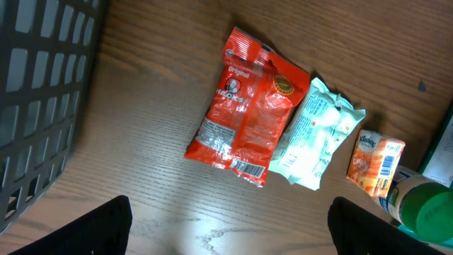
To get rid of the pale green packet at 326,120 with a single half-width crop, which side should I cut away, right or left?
right
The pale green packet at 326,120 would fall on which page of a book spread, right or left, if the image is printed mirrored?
left
